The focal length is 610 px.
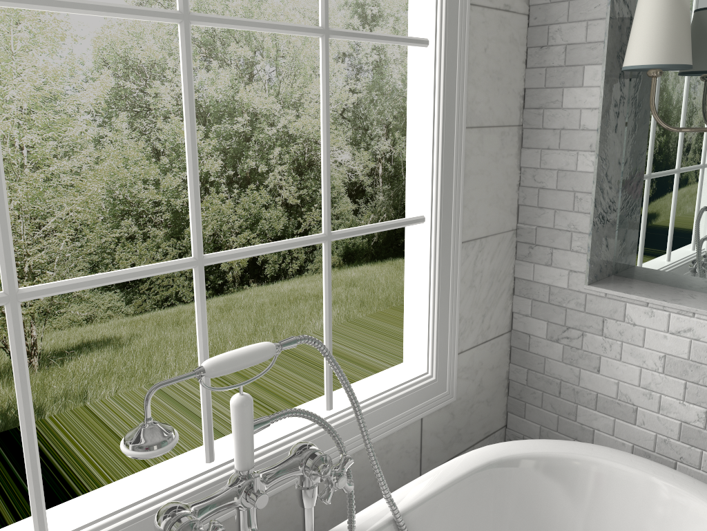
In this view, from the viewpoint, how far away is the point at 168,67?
21.4 feet

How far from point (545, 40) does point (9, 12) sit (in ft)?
17.1

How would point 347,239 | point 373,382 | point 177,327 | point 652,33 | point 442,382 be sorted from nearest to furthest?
point 652,33
point 373,382
point 442,382
point 177,327
point 347,239

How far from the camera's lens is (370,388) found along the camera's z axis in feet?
6.11

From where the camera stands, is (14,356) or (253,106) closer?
(14,356)

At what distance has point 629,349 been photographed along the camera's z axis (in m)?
1.96

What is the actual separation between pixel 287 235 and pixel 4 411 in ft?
12.0

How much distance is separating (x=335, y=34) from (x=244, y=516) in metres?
1.15

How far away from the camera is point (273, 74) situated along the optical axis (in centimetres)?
743

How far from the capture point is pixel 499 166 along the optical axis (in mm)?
2067

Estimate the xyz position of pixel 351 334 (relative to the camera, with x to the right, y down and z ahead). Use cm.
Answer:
(-3, 131, 842)

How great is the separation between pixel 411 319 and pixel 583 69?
0.97m

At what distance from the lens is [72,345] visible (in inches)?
247

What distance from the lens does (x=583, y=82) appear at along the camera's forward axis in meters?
1.95

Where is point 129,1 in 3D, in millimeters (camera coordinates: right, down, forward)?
(-2244, -2388, 6128)

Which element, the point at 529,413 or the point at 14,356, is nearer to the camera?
the point at 14,356

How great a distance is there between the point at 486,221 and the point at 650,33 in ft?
2.40

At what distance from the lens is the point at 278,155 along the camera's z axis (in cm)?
766

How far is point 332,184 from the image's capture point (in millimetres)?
8345

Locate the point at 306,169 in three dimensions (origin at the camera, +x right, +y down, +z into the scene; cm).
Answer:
(-61, -91, 800)

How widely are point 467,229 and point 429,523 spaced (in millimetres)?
890

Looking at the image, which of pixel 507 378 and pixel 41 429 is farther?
pixel 41 429

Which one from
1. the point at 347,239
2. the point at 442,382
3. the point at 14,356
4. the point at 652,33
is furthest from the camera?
the point at 347,239
